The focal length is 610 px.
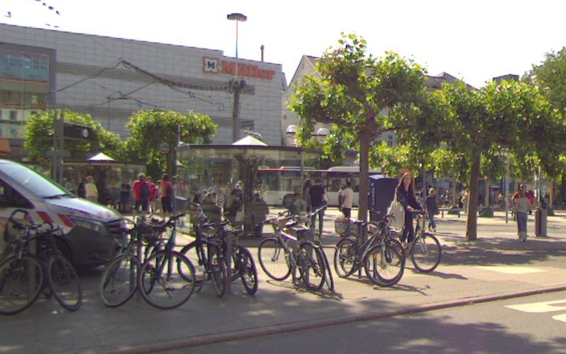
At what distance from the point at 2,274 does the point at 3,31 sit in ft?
187

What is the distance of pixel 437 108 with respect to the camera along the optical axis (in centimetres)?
1683

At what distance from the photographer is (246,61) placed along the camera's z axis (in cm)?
6968

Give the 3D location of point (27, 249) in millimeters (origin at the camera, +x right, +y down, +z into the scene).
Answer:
(-2926, 822, 7923)

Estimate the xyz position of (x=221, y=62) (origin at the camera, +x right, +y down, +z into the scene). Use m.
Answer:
(-6.23, -11.88, 68.43)

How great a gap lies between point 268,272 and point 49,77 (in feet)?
185

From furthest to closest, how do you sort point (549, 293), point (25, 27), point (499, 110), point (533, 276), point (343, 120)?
point (25, 27) > point (343, 120) > point (499, 110) > point (533, 276) > point (549, 293)

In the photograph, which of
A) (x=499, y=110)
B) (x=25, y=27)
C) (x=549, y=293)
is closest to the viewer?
(x=549, y=293)

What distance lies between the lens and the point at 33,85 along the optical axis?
6088cm

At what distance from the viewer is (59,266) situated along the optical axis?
8202 mm

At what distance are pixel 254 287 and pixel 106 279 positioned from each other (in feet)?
7.81

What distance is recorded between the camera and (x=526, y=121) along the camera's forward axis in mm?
17724

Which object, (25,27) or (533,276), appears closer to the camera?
(533,276)

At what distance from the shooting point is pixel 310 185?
19.2 m

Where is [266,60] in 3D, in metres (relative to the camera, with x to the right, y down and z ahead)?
(-1.57, -12.76, 71.00)

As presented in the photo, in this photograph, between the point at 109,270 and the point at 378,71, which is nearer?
the point at 109,270

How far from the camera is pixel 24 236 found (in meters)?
8.12

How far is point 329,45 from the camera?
1710cm

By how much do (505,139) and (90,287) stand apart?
1564cm

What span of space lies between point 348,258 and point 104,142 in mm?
33605

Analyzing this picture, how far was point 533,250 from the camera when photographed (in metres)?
14.3

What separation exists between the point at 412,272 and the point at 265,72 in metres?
61.9

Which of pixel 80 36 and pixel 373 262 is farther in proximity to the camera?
pixel 80 36
